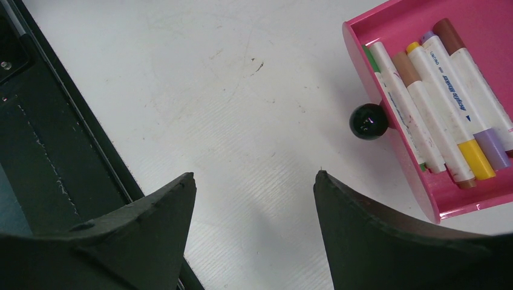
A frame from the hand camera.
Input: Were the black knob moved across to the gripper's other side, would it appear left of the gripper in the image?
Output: yes
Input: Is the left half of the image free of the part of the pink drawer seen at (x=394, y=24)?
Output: yes
